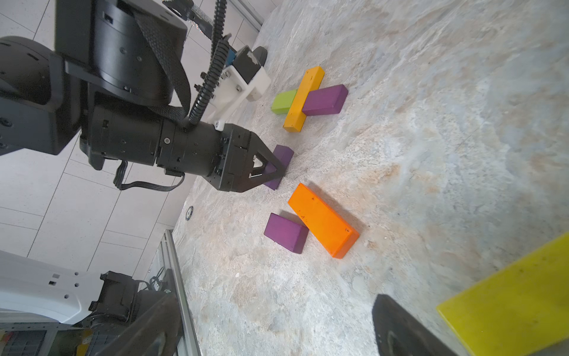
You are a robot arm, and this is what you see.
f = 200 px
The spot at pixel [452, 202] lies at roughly 0.139 m from the camera.
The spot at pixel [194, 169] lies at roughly 0.230 m from the camera.
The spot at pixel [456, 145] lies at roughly 0.148 m from the camera.
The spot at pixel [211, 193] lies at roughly 0.504 m from the camera.
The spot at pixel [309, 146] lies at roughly 0.275 m from the camera.
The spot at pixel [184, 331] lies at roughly 0.364 m from the camera.
